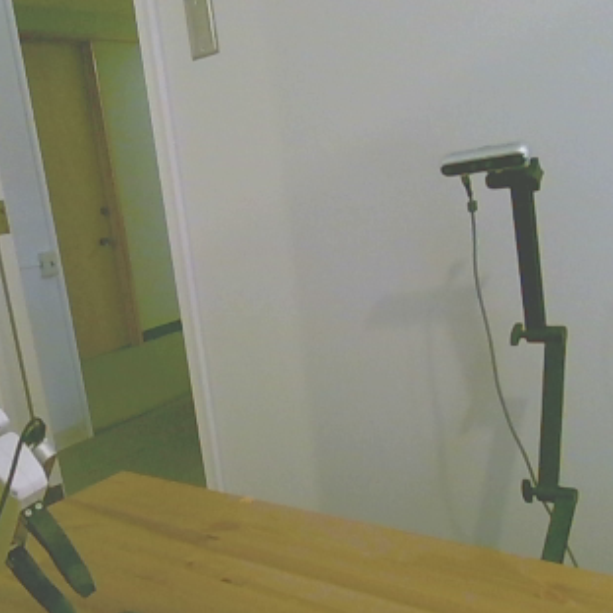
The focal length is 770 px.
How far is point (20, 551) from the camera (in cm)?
82.4
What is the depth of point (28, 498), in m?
0.73
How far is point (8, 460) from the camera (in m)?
0.72
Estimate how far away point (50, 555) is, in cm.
73.7
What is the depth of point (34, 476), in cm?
72.4
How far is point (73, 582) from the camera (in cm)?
73.2
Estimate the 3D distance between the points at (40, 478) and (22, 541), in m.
0.14
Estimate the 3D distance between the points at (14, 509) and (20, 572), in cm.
11.1
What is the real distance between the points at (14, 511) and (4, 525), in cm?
3.7
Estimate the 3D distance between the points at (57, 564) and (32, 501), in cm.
6.5
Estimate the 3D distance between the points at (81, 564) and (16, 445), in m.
0.13
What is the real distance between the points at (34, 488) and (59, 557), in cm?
7.1
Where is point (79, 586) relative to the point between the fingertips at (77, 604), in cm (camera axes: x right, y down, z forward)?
1.0, -2.8, -3.8
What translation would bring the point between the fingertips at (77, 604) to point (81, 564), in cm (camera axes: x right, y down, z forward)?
1.0, -4.6, -2.9
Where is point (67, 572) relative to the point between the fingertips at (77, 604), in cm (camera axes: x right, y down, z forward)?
-0.1, -4.1, -3.8
